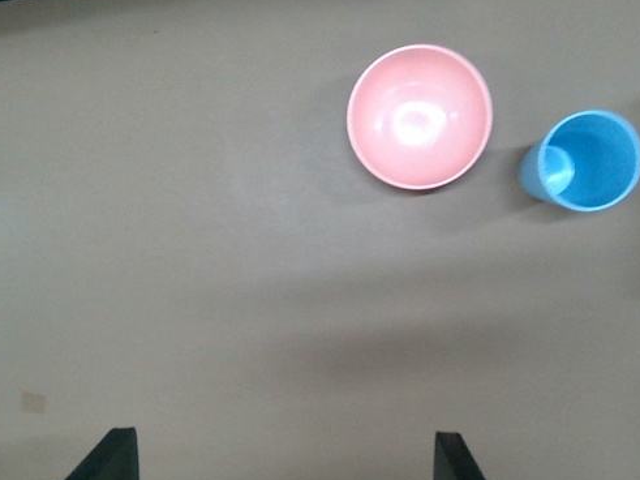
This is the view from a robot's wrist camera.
Operator: Check: pixel [35, 214] nearer than 100 centimetres to camera?
Options: No | Yes
Robot: Yes
Operator: Depth reading at pixel [424, 31]?
Options: 53.1 centimetres | 37.8 centimetres
Robot: 53.1 centimetres
Operator: What's the depth of pixel [625, 244] in this frame?
Options: 25.1 centimetres | 51.9 centimetres
Robot: 51.9 centimetres
Operator: What depth does the camera see pixel [154, 295] at?
Options: 109.9 centimetres | 29.6 centimetres | 57.0 centimetres | 211.8 centimetres
Robot: 57.0 centimetres
Operator: Identify the one closer to the camera: pixel [125, 467] or pixel [97, 166].
Options: pixel [97, 166] | pixel [125, 467]
Robot: pixel [125, 467]
Operator: Estimate the camera's range to pixel [81, 365].
Options: 29.2 centimetres | 58.2 centimetres
Robot: 58.2 centimetres
Operator: Can you measure pixel [424, 31] to pixel [81, 365]?
Options: 53.3 centimetres | 80.0 centimetres
Robot: 53.3 centimetres
